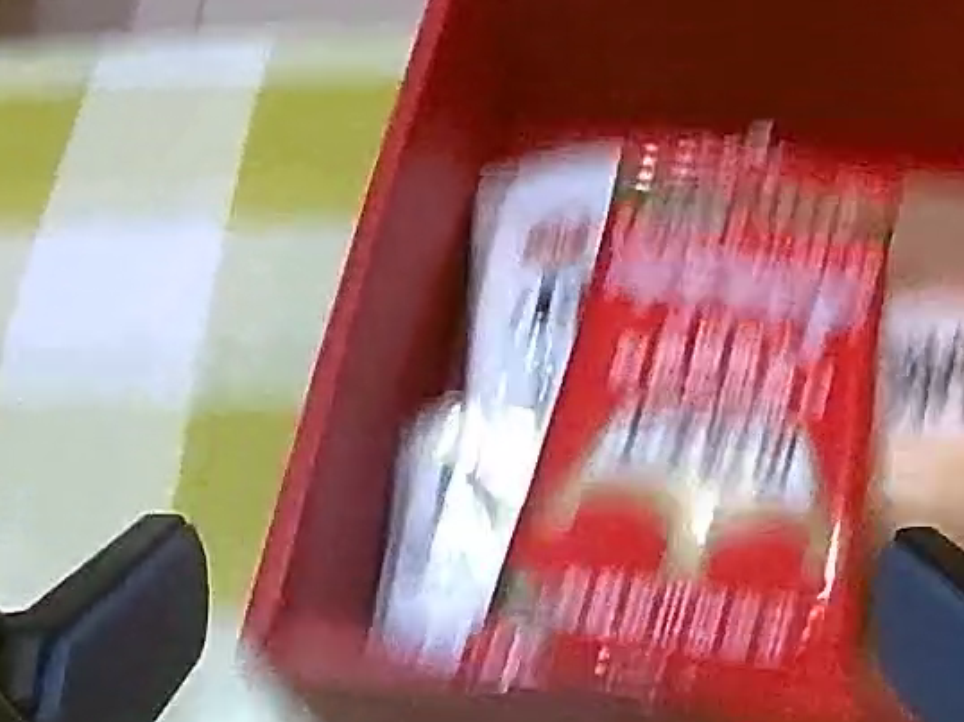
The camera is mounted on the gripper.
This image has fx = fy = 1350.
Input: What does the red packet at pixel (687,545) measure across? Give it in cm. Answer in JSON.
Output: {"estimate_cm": 5.7}
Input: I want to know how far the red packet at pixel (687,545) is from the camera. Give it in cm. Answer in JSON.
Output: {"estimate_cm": 21.2}
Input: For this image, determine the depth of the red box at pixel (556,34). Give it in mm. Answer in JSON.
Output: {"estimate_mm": 332}
